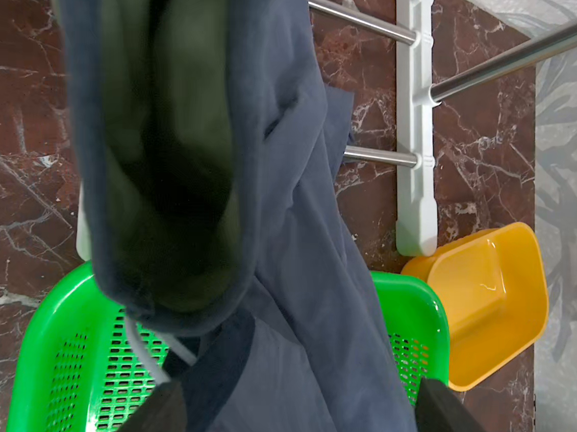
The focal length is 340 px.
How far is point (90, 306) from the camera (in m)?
0.268
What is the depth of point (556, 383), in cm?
63.1
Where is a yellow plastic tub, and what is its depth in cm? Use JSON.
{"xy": [495, 303], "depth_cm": 55.2}
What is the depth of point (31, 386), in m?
0.209
